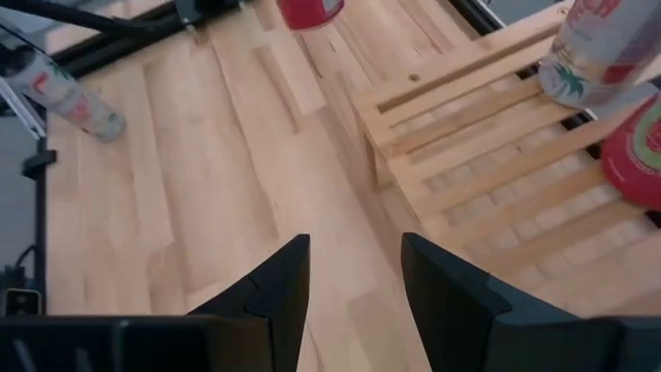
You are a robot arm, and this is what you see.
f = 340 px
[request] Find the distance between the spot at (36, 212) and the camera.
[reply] 0.515 meters.
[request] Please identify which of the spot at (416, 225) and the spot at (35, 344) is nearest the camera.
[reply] The spot at (35, 344).
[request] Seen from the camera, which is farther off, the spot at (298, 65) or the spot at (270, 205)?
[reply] The spot at (298, 65).
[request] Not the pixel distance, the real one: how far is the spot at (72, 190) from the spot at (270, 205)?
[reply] 0.334 meters.
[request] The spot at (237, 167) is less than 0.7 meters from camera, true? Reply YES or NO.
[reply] YES.
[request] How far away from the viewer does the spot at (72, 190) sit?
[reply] 0.520 meters.
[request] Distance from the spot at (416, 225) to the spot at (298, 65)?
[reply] 0.319 meters.
